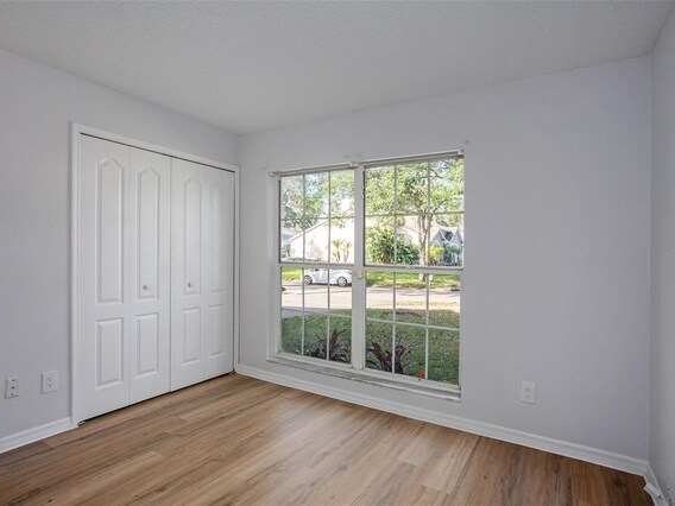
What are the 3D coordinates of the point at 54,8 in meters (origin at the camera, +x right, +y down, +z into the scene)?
(-1.46, -1.25, 1.96)

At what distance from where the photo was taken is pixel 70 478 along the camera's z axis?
6.99 ft

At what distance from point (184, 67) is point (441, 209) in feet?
6.93

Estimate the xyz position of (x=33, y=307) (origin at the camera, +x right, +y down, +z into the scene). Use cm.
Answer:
(-200, 36, 251)

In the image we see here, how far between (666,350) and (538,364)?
2.45 feet

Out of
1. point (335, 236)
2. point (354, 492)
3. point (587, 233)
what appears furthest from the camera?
point (335, 236)

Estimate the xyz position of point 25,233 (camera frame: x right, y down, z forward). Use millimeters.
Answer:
(-2024, -127, 2472)

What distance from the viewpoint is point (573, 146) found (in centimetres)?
251

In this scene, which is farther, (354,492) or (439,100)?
(439,100)

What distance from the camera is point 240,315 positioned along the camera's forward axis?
4065 mm

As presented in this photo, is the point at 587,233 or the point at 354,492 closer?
the point at 354,492

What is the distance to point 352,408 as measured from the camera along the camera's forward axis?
10.5 feet

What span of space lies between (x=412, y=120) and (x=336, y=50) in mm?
985

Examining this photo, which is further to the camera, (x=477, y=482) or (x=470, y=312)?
(x=470, y=312)

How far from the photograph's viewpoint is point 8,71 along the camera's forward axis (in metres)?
2.40

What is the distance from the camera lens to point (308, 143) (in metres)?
3.61

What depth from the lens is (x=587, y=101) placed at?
8.12 feet

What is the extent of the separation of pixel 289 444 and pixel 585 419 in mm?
1907

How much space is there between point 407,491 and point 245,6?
105 inches

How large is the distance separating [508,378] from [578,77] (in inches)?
80.7

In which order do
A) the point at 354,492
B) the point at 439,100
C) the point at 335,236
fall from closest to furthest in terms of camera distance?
the point at 354,492 < the point at 439,100 < the point at 335,236

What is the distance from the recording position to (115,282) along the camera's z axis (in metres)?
3.00

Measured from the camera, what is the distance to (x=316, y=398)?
11.2 ft
